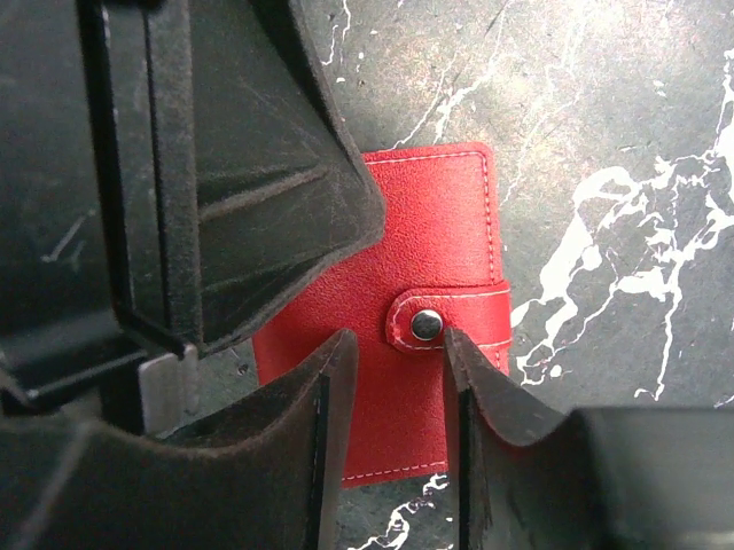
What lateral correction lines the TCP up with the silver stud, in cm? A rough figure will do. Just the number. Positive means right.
1
